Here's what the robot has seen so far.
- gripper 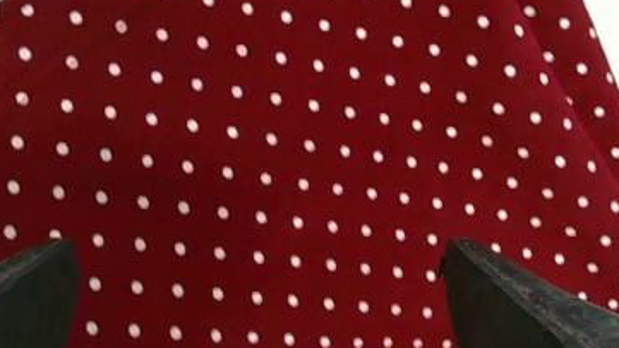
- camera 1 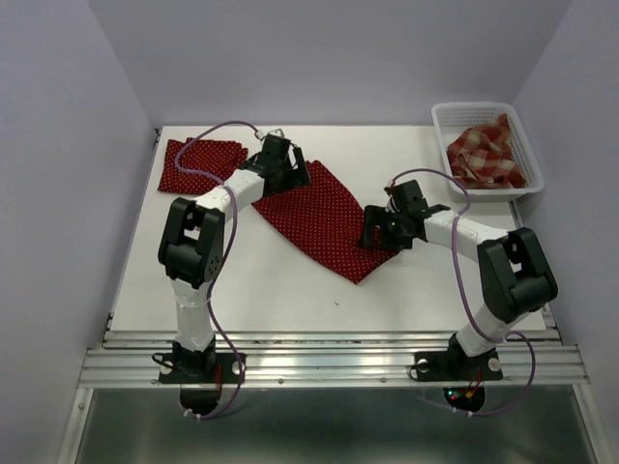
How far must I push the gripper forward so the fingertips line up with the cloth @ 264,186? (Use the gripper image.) Roughly 3.9 centimetres
